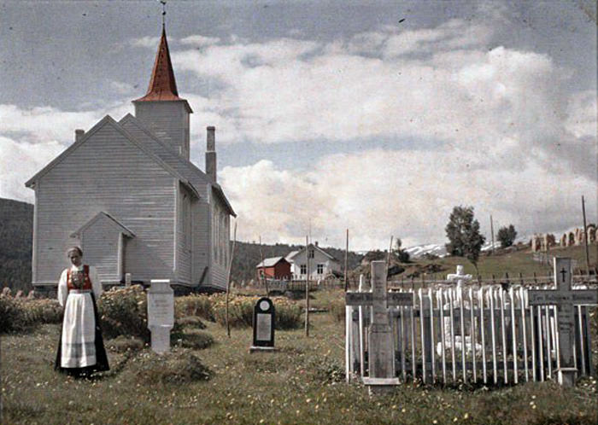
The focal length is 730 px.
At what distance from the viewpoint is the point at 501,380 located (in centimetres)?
1058

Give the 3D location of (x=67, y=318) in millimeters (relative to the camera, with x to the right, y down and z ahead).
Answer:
(-3568, 1636, 11297)

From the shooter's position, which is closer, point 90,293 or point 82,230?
point 90,293

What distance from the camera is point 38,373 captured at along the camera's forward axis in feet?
36.5

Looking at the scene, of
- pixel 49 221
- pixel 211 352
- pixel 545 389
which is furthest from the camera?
pixel 49 221

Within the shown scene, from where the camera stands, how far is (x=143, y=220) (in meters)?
25.3

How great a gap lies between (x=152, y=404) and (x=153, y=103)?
2264 cm

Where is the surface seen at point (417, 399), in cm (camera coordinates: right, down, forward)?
(155, 245, 961)

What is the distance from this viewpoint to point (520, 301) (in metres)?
11.1

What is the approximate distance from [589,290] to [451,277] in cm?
515

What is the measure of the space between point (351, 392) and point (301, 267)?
57169 mm

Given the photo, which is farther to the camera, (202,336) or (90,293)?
(202,336)

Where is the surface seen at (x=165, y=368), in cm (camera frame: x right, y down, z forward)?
(-199, 232, 1091)

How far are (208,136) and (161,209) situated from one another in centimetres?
667

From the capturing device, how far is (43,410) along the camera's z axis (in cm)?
873

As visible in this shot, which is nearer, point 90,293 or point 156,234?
point 90,293

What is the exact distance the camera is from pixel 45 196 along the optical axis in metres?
23.8

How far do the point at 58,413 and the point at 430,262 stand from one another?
134ft

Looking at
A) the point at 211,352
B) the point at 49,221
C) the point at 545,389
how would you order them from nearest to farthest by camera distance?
the point at 545,389 < the point at 211,352 < the point at 49,221

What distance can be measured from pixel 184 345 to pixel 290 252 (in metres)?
58.1

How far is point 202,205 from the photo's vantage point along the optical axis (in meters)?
29.1

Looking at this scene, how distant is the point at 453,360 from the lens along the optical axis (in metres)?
10.5

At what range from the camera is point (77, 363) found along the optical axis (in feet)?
36.7
